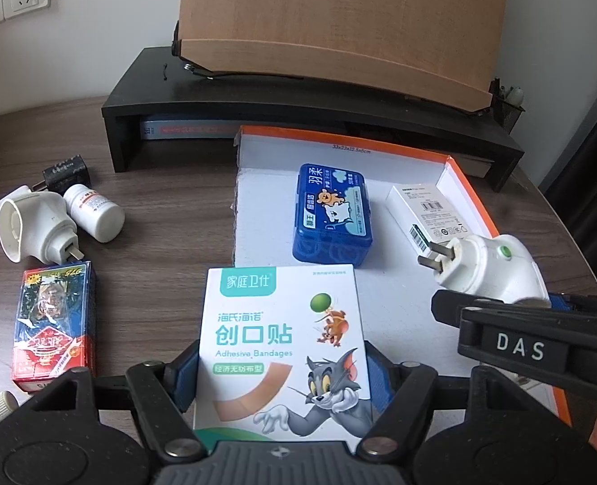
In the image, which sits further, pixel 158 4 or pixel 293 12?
pixel 158 4

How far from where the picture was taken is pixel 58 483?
0.036 meters

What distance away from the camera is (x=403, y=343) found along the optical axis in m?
0.227

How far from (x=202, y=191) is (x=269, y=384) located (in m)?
0.222

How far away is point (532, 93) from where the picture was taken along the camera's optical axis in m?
0.521

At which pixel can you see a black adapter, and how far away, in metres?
(65, 174), 0.257 metres

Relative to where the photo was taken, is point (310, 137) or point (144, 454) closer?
point (144, 454)

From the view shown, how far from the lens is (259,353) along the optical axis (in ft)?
0.406

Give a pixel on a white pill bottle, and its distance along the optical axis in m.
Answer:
(94, 212), 0.220 m

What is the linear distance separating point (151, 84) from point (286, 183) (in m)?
0.169

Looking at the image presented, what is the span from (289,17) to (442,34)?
0.183 m

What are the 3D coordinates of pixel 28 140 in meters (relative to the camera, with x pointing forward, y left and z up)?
(0.318, 0.351, 0.146)

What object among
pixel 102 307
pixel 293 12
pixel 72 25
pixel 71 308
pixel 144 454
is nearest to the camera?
pixel 144 454

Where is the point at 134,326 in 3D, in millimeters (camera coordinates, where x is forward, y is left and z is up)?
(200, 110, -55)

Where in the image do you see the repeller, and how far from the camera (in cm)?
(491, 270), 15.4 cm

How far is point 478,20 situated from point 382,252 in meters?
0.334

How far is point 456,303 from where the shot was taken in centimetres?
15.8

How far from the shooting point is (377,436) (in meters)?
0.061

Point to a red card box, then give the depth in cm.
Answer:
[54,319], 16.9 cm

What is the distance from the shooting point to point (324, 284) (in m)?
0.145

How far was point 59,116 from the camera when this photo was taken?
14.21 inches
